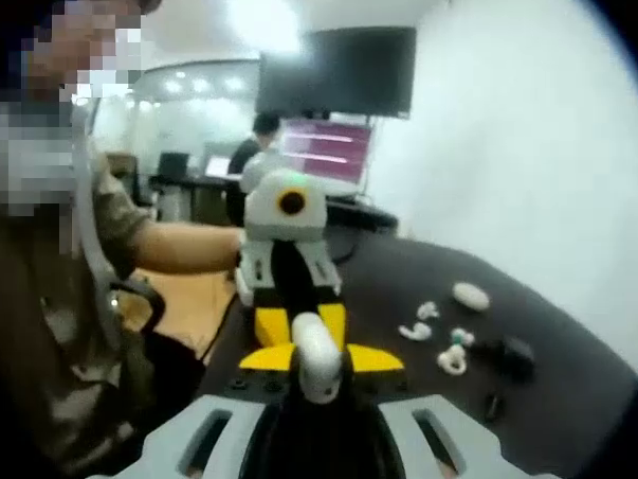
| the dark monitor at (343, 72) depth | 60cm |
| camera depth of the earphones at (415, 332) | 19cm |
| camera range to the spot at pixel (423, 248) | 62cm |
